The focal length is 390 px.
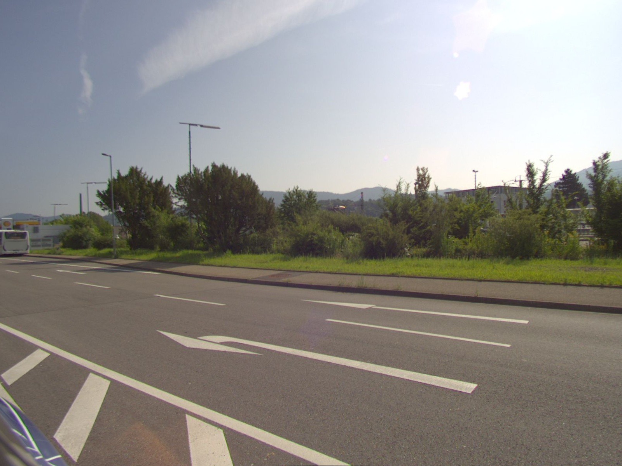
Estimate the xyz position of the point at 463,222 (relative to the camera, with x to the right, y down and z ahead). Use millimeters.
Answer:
(7564, -515, 18822)

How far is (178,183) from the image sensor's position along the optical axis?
25.7 m

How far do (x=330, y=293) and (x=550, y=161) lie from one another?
1342 cm

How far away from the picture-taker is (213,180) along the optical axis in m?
24.7

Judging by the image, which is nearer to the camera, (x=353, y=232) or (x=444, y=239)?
(x=444, y=239)

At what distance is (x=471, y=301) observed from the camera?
340 inches

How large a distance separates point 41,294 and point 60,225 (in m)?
80.8

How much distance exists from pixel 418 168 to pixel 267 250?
9.89 metres

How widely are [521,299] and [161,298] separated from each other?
29.1 feet

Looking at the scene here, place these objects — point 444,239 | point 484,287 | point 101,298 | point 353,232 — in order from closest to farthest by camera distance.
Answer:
point 484,287
point 101,298
point 444,239
point 353,232

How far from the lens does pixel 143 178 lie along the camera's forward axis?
3800 centimetres

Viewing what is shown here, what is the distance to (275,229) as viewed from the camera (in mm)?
25049

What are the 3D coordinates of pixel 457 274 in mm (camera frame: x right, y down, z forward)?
(4334, 1195, 11279)

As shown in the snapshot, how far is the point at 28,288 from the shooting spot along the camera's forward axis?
14.2m

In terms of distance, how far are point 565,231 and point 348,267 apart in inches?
384

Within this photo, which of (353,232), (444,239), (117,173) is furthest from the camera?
(117,173)

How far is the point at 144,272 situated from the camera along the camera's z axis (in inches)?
824

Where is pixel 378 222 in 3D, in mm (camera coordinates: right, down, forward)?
(3679, -560, 20974)

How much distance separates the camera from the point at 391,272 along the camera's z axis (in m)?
12.7

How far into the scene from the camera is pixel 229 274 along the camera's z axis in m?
15.8

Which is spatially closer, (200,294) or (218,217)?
(200,294)

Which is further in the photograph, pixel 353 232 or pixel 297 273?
pixel 353 232

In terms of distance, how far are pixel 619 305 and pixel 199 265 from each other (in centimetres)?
1761
